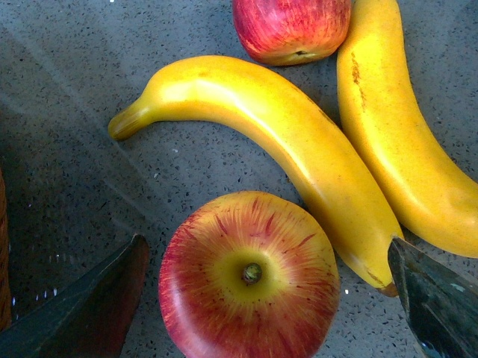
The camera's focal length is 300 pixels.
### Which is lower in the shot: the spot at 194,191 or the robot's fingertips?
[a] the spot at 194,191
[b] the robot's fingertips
[b]

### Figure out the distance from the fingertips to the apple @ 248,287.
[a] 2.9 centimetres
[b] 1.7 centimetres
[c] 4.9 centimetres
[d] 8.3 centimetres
[b]

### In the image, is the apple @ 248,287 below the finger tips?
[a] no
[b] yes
[b]

